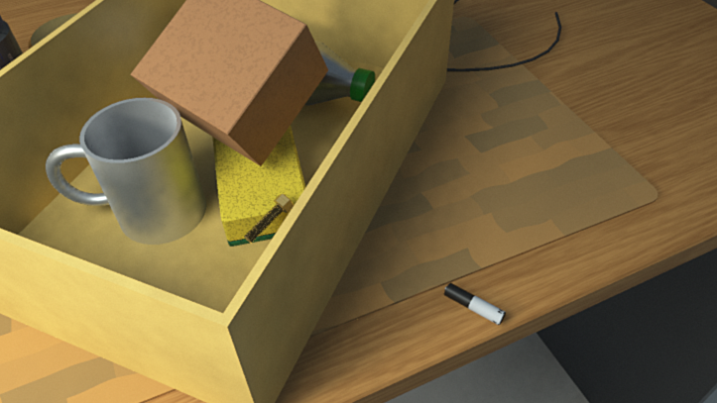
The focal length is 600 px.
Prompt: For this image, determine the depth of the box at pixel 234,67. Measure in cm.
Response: 41.1 cm.

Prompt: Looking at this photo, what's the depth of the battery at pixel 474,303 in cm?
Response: 42.3 cm.

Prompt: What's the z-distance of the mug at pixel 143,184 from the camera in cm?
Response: 42.1 cm.

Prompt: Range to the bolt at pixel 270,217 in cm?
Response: 43.7 cm.

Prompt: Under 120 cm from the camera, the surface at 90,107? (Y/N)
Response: Y.

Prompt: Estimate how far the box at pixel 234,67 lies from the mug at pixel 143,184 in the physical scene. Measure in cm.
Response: 10.4 cm.

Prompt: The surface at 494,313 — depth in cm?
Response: 41.7 cm.

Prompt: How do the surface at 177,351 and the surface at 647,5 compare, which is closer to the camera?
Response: The surface at 177,351.

